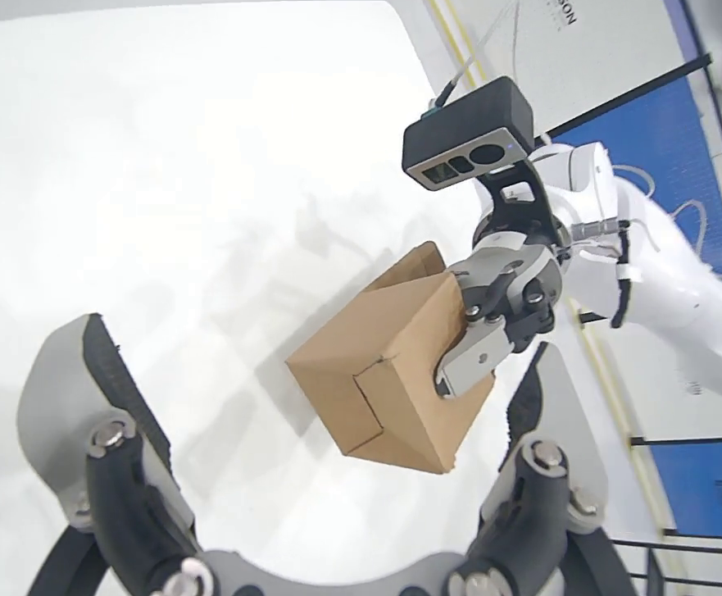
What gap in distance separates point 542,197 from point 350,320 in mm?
155

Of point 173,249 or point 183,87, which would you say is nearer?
point 173,249

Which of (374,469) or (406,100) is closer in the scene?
(374,469)

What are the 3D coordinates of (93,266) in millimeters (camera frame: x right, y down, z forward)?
(-142, -17, 198)

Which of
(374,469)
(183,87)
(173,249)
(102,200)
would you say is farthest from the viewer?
(374,469)

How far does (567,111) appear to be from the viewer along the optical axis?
263.9 cm

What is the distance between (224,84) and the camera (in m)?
0.30

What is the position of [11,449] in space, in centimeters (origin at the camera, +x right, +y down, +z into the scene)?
(-15.2, 6.5, 15.1)

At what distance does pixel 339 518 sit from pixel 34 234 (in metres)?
0.27

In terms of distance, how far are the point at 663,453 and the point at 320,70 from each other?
4114 millimetres

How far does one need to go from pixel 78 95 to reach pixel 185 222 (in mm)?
89

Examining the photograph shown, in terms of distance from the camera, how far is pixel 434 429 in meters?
0.20

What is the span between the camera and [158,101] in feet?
0.83

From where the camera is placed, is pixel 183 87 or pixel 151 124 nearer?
pixel 151 124

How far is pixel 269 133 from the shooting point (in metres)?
0.33

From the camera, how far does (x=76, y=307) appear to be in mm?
187

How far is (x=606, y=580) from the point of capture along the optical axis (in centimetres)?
6.7

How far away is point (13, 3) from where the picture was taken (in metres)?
0.74

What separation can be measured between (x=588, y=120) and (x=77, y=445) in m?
3.14

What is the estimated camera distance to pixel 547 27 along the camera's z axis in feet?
8.08

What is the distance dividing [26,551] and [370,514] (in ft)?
0.78

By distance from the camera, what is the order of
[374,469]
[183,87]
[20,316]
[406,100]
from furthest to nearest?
[406,100]
[374,469]
[183,87]
[20,316]

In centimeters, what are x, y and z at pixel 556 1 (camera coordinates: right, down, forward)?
(113.9, -172.4, 236.8)
